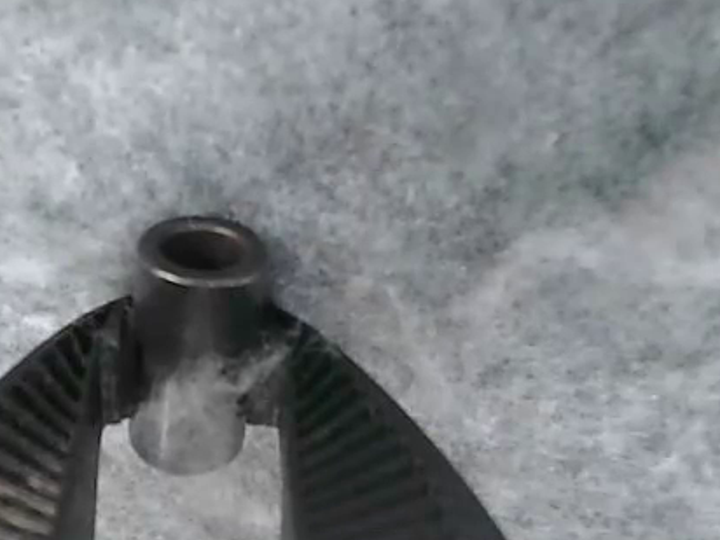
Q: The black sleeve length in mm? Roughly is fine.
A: about 37mm
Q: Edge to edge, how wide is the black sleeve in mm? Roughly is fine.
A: about 21mm
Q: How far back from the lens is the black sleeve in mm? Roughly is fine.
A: about 105mm
